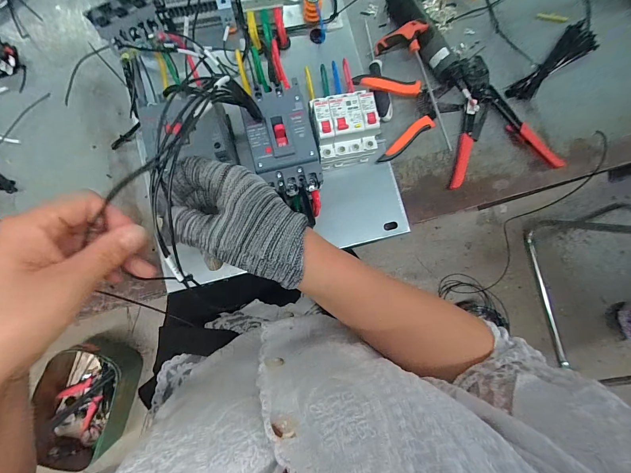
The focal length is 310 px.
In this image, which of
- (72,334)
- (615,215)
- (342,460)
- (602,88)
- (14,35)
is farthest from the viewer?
(615,215)

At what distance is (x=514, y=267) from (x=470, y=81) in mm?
1095

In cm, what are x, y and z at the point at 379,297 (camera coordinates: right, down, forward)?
(5.2, 5.0, 24.9)

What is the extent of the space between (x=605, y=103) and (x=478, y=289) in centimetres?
70.0

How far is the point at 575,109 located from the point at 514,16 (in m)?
0.184

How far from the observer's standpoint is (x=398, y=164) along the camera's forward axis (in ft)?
1.451

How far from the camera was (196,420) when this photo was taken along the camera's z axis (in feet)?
0.606

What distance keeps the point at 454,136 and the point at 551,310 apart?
1.089 meters

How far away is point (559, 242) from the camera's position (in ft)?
4.096

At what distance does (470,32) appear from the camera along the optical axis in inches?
18.59

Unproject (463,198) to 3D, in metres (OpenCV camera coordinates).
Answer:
(0.214, -0.056, 0.443)

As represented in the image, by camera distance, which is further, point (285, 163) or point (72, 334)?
point (72, 334)

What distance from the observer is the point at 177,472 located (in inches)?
6.16

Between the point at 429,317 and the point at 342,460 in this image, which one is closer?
the point at 342,460

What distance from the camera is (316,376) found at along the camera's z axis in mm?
217

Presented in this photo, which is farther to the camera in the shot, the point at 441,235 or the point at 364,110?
the point at 441,235

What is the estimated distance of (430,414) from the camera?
17.4cm

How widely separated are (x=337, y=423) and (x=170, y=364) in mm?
293

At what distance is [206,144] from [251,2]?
23.8 cm

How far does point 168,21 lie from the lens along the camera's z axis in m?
0.403

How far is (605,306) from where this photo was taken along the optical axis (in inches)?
50.39

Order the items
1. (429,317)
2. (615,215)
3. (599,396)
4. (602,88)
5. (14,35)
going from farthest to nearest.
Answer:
(615,215), (602,88), (14,35), (429,317), (599,396)

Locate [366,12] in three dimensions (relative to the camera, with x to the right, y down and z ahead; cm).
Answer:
(7.7, -34.4, 46.8)
